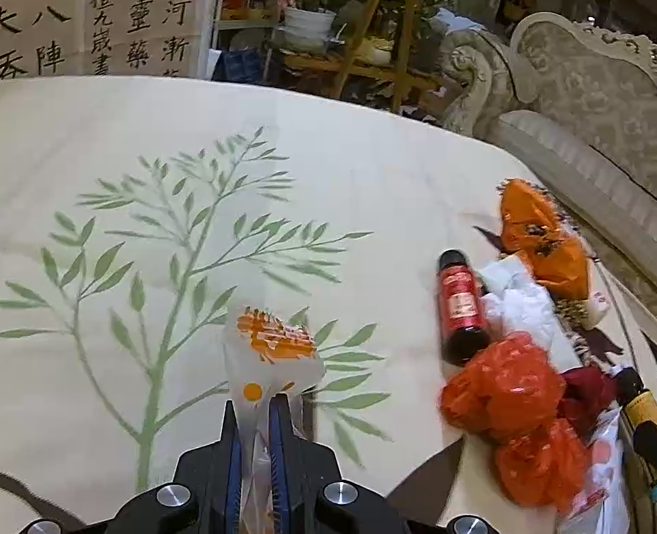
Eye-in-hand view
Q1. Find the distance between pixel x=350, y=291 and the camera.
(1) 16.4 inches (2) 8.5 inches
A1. (2) 8.5 inches

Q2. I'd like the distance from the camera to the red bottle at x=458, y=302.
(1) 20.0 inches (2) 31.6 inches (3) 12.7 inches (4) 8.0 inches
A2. (4) 8.0 inches

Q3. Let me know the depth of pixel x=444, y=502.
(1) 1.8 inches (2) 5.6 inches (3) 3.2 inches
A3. (2) 5.6 inches

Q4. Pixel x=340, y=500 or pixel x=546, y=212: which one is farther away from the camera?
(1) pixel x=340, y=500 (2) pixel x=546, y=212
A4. (2) pixel x=546, y=212

